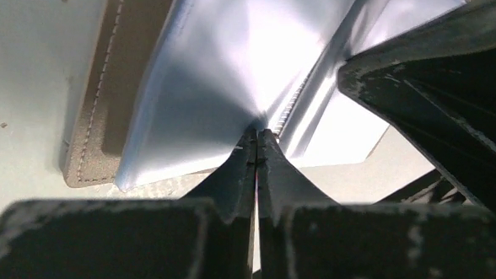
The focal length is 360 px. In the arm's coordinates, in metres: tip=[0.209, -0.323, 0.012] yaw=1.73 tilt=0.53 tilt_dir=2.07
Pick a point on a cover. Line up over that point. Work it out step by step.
Cover: pixel (115, 48)
Going straight down, the gripper lands at: (252, 130)
Gap right in the picture ≈ -0.043 m
Gap up in the picture ≈ 0.055 m
Picture right, in the arm's axes = (cos(yaw), sin(yaw)) = (cos(1.73), sin(1.73)) = (-0.159, 0.987)
Picture up, in the arm's axes = (-sin(yaw), cos(yaw)) = (-0.987, -0.159)
Move = gap right × picture right + gap up × picture up = -0.043 × (-0.159, 0.987) + 0.055 × (-0.987, -0.159) = (-0.047, -0.051) m
New position = tip + move = (0.209, -0.323) + (-0.047, -0.051) = (0.162, -0.374) m
Length of the move = √((-0.047)² + (-0.051)²) = 0.069 m
Lined up before the move (within 0.02 m)? 0.069 ≥ 0.02, so no
